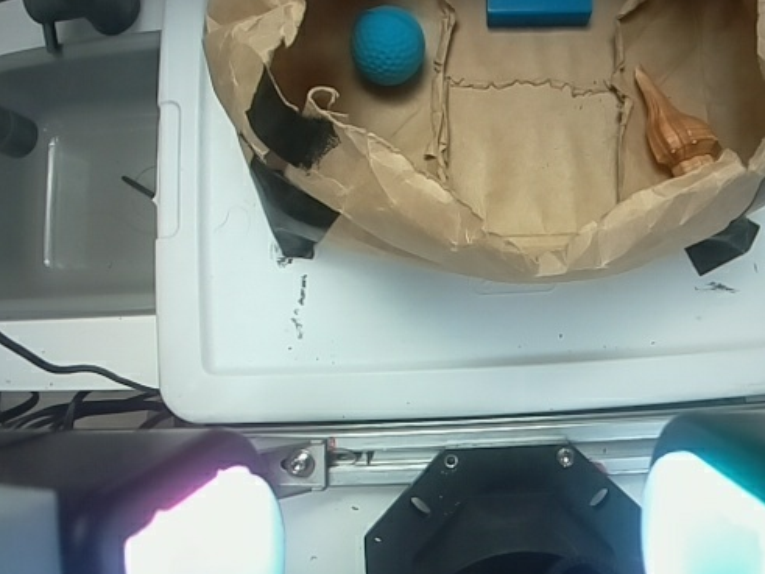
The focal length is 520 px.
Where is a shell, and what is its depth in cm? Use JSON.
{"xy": [683, 144], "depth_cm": 27.0}
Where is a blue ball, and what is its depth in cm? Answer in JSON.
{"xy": [390, 42], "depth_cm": 28.8}
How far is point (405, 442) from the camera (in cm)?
28.5
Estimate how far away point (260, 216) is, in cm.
30.3
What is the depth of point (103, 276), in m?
0.374
